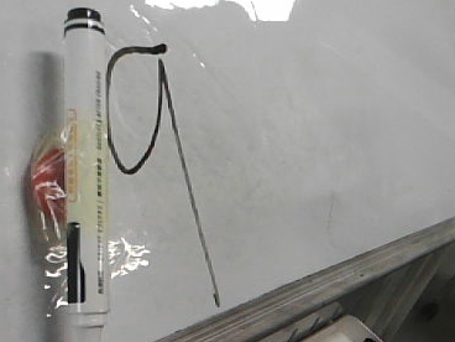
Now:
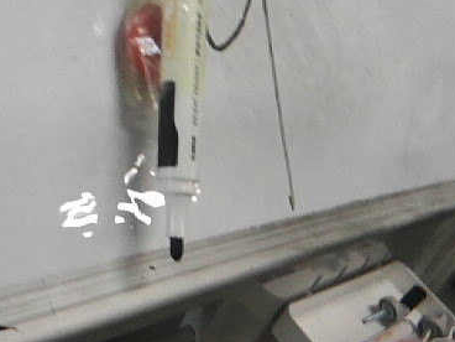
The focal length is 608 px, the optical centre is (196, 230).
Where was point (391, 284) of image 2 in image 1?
[345, 337]
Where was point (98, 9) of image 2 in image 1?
[1, 158]
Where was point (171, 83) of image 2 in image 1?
[75, 225]
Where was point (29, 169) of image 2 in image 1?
out of view
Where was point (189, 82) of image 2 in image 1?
[93, 222]
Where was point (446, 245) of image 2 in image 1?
[398, 291]
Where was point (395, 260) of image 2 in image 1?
[345, 315]
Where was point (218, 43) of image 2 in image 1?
[129, 167]
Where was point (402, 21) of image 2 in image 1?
[314, 109]
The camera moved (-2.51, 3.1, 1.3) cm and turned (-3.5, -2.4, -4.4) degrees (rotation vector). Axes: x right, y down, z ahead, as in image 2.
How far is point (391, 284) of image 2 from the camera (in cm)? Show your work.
Same point in image 1: (345, 337)
Lens distortion: small
Corrected for the turn = (345, 337) rotated by (3.5, 2.4, 4.4) degrees = (363, 312)
Disparity in x = 363 - 391 = -28 px
Pixels from centre = 363 - 196 = 167 px
Depth = (focal length * move right - pixels from centre * move ahead) / disparity = (608 * (-2.51) - 167 * 1.3) / (-28) = (-1526.08 - 217.1) / (-28) = -1743.18 / (-28) = 62.3 cm
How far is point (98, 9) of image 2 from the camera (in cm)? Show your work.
Same point in image 1: (1, 158)
Lens distortion: small
Corrected for the turn = (1, 158) rotated by (3.5, 2.4, 4.4) degrees = (34, 107)
Disparity in y = 107 - 9 = 98 px
Pixels from centre = 107 - 230 = -123 px
Depth = (focal length * move down - pixels from centre * move ahead) / disparity = (608 * 3.1 - (-123) * 1.3) / 98 = (1884.8 - (-159.9)) / 98 = 2044.7 / 98 = 20.9 cm
